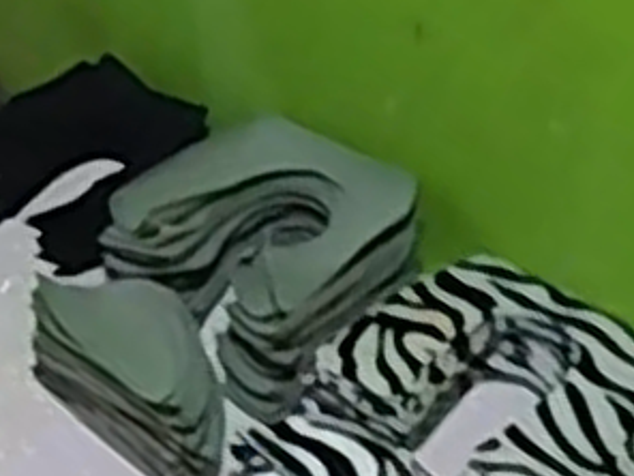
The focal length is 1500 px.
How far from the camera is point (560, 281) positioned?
80.6 centimetres

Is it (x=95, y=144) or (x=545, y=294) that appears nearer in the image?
(x=545, y=294)

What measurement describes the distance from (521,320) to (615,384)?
0.223 ft

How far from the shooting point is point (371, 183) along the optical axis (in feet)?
2.870

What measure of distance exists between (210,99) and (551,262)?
281 millimetres

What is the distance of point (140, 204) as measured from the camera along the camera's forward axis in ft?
2.866

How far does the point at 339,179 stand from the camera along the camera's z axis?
0.882 m

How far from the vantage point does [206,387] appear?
777mm

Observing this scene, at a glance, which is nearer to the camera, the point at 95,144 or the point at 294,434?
the point at 294,434

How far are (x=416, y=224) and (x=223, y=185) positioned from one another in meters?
0.115

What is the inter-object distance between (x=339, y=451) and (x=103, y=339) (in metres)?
0.145

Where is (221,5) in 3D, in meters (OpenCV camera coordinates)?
(-0.059, -0.145, 0.933)

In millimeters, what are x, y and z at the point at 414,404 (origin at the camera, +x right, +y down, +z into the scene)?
(48, 83, 768)

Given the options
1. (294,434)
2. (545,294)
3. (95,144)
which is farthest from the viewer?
(95,144)

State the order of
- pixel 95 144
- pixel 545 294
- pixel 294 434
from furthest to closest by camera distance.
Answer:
pixel 95 144, pixel 545 294, pixel 294 434

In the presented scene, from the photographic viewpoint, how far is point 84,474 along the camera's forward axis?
31.28 inches

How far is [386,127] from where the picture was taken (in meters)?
0.859

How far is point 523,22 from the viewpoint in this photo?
2.415ft

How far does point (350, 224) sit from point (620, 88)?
0.204m

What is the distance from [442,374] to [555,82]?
6.29 inches

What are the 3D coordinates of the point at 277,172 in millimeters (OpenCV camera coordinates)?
(-24, -39, 889)

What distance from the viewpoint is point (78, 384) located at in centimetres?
80.2
